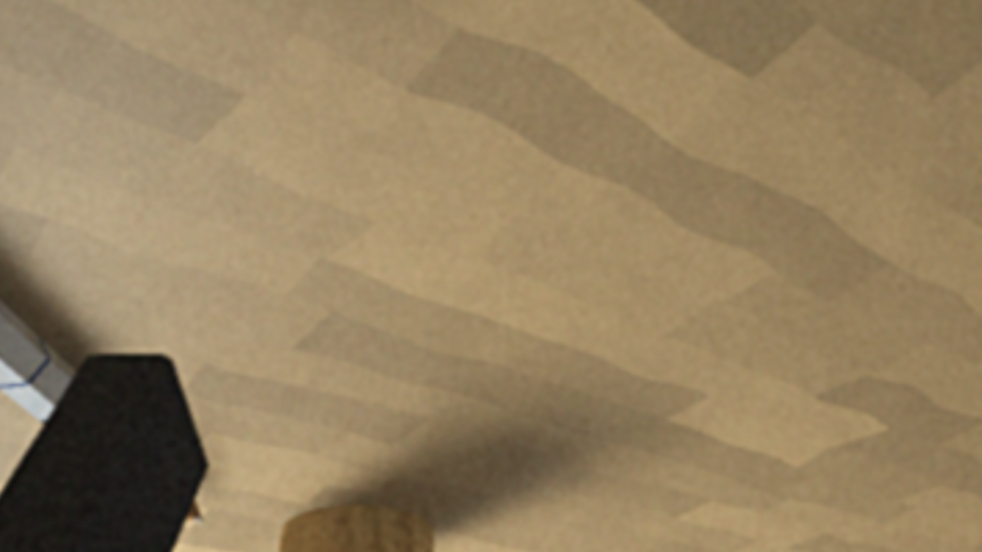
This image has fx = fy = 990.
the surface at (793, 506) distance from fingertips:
14.5 centimetres
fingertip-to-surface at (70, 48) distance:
7.0 centimetres
